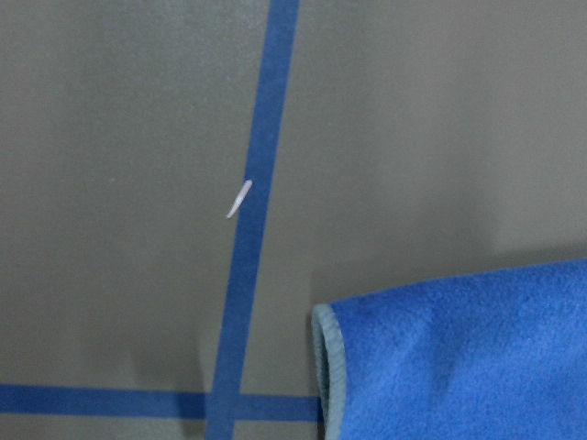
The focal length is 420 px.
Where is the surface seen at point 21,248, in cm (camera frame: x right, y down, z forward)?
(-8.7, 1.0, 13.5)

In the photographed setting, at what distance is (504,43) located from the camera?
0.165 metres

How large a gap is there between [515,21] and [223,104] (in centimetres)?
11.8

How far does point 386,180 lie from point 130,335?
10.7 cm

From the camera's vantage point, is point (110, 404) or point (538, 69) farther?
point (538, 69)

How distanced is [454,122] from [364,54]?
0.044m

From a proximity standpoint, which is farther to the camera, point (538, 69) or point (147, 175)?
point (538, 69)

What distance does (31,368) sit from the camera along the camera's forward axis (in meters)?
0.139

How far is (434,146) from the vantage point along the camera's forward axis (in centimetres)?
16.2

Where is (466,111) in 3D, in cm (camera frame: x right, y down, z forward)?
(6.6, -4.1, 16.4)

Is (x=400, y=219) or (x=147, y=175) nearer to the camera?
(x=147, y=175)

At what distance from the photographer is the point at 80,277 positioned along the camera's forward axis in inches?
5.50

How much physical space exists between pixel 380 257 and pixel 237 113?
75 millimetres

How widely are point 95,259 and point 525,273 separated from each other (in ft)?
0.512

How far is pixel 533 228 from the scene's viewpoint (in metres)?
0.174

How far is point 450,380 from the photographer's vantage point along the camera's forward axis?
6.36 inches

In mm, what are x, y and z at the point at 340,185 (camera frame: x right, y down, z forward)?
(17, -12, 156)

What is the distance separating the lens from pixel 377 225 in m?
0.160

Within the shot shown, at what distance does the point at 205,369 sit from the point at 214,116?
0.089 metres

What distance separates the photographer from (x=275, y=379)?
0.515 feet

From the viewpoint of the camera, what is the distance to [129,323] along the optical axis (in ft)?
0.473
